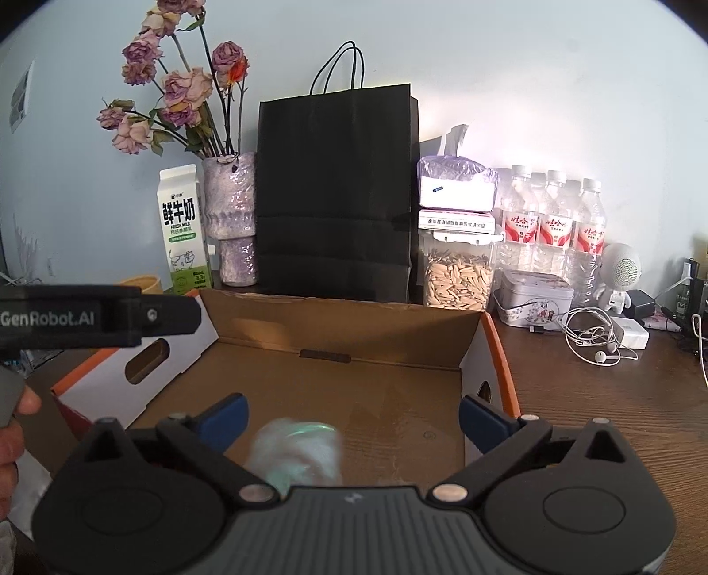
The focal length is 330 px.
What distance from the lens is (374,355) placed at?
348 mm

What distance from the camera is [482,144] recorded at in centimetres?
45.2

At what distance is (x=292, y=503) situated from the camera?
0.052 meters

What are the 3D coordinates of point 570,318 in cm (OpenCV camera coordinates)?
(32.1, -0.2, 41.6)

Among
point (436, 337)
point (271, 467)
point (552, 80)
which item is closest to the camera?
point (271, 467)

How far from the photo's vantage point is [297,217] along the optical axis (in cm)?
49.3

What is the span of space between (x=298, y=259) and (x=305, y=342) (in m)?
0.204

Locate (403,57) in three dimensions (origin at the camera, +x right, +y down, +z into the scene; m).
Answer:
(0.082, -0.440, 0.420)

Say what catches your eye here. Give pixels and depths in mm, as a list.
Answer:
- decorated grey tin [533, 299]: 406 mm
- dark wooden tabletop [619, 392]: 276 mm
- small white round speaker [622, 266]: 400 mm

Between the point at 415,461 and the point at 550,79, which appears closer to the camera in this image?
the point at 415,461

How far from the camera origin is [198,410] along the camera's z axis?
276 mm

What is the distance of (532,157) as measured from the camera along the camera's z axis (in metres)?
0.434

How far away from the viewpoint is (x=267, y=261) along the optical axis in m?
0.542

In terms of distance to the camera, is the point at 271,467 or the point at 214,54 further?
the point at 214,54

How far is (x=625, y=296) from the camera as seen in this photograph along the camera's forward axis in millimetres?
429

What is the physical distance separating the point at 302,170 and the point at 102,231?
827mm

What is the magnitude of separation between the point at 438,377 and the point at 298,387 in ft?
0.463

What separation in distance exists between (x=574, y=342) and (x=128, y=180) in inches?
42.37
